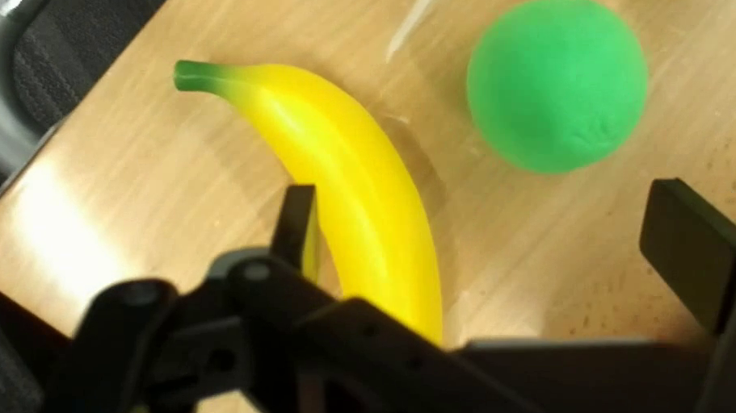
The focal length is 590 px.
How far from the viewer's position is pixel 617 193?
23.8 centimetres

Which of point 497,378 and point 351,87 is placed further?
point 351,87

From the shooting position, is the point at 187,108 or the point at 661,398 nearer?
the point at 661,398

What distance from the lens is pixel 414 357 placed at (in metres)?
0.083

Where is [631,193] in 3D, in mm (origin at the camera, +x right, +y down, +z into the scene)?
(108, -5, 238)

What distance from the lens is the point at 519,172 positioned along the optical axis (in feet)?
0.770

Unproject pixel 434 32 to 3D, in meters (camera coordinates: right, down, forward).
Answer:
(0.026, -0.068, 0.227)

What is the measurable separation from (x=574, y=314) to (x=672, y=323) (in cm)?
4.3

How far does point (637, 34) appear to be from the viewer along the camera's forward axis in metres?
0.231

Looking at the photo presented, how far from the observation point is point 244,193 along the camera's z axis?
231 millimetres

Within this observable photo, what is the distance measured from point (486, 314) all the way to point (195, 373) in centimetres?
15.1

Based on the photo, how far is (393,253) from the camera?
0.200 meters

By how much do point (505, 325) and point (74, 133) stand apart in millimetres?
183

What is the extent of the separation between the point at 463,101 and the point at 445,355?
0.163 meters

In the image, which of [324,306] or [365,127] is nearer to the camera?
[324,306]

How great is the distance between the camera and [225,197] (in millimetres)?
231

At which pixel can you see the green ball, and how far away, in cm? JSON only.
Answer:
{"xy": [557, 83], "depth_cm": 18.1}

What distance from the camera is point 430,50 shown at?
8.98 inches
